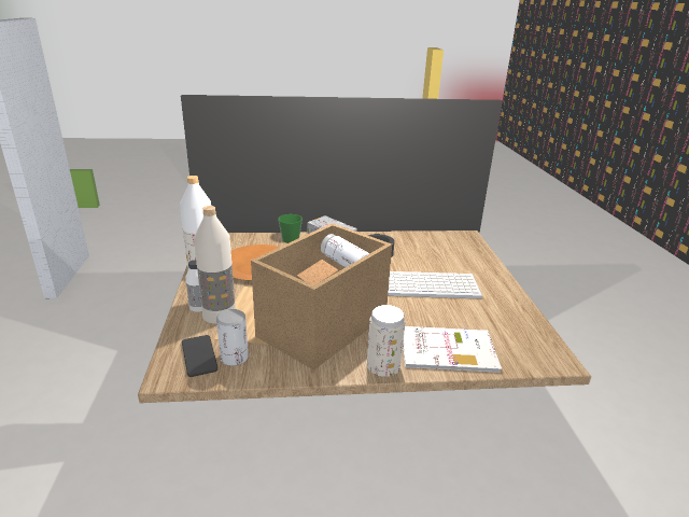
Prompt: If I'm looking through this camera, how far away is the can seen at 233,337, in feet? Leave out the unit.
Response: 3.8

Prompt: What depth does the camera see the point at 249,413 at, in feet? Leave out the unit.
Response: 6.5

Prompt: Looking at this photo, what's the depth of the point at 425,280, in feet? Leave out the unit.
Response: 5.1

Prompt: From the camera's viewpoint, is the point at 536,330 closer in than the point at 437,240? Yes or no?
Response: Yes

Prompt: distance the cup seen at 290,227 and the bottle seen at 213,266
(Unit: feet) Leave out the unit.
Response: 1.7

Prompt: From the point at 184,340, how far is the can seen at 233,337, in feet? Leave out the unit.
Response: 0.6

